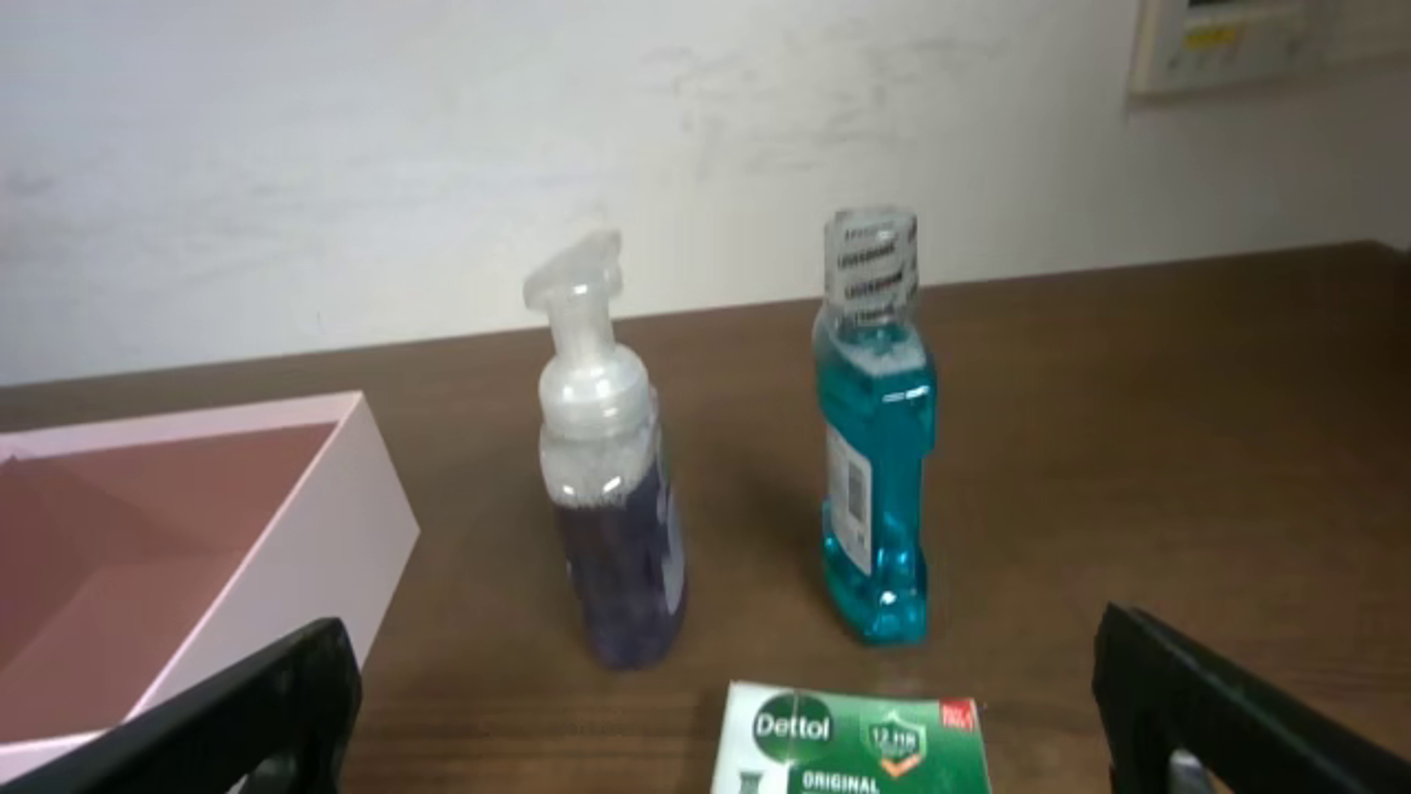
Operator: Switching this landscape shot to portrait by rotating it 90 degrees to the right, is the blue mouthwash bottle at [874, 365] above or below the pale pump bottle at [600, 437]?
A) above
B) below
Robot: B) below
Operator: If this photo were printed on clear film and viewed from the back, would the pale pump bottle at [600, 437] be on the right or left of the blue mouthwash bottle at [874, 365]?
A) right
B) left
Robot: A) right
